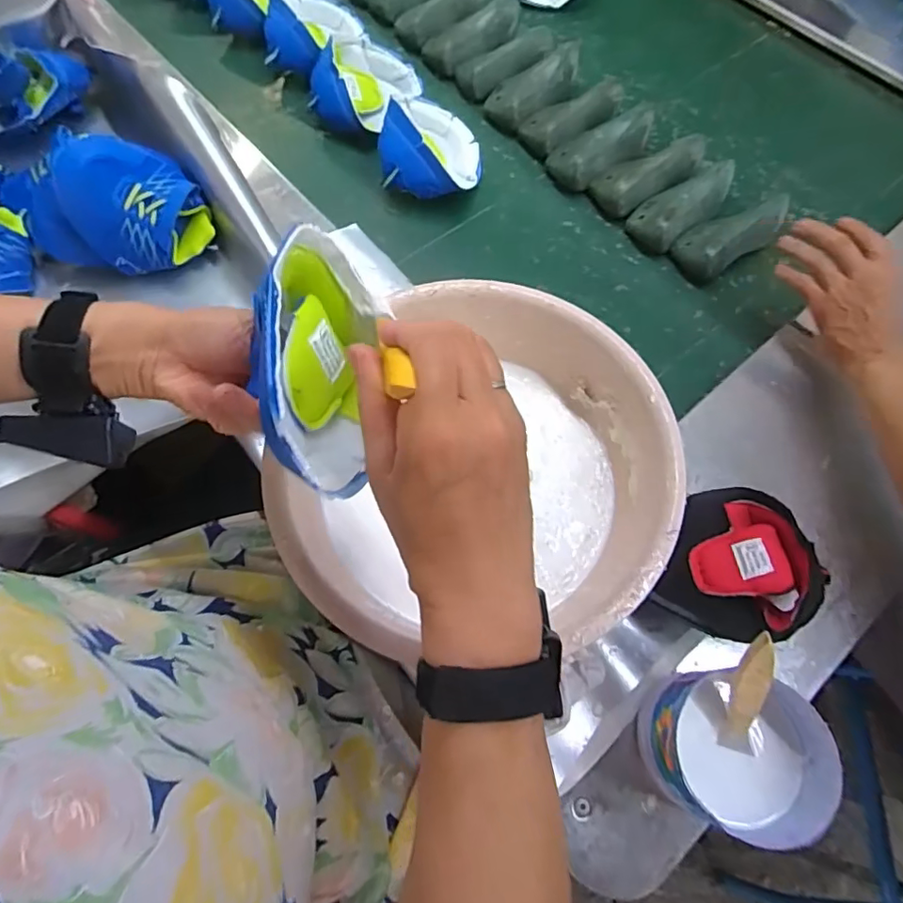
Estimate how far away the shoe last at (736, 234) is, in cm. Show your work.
Endpoints: (678, 269), (789, 200)
True size ≈ 16.0 cm
Size in pixels = √((789 − 678)² + (269 − 200)²) = 131 px
Focal length ≈ 540 px
Distance from the camera = focal length × true size ÷ size in pixels = 540 × 16.0 ÷ 131 = 66.0 cm
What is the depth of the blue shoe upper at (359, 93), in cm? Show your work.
Endpoints: (309, 87), (422, 87)
True size ≈ 15.4 cm
Size in pixels = 422 − 309 = 113 px
Distance from the camera = focal length × true size ÷ size in pixels = 540 × 15.4 ÷ 113 = 73.6 cm
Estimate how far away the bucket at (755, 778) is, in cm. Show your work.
Endpoints: (643, 760), (841, 760)
True size ≈ 14.4 cm
Size in pixels = 841 − 643 = 198 px
Distance from the camera = focal length × true size ÷ size in pixels = 540 × 14.4 ÷ 198 = 39.3 cm
